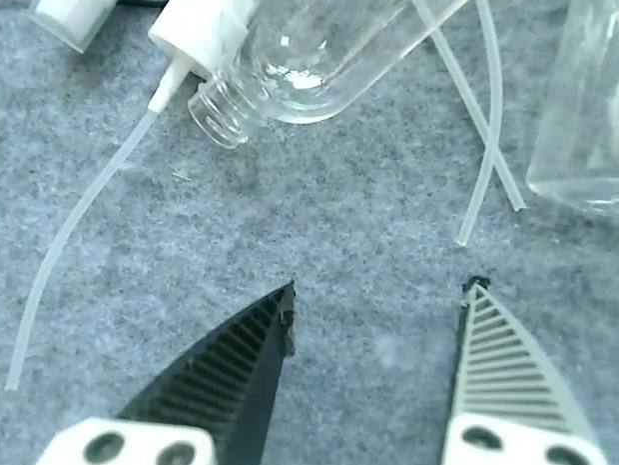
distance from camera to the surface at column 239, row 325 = 11.1 cm
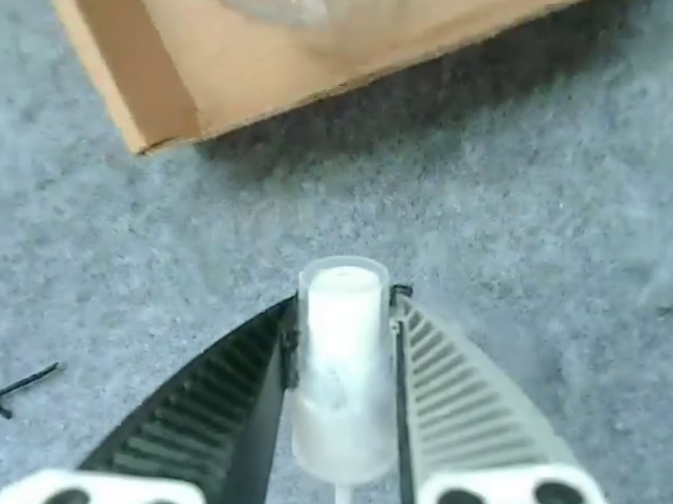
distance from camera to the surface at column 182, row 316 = 20.8 cm
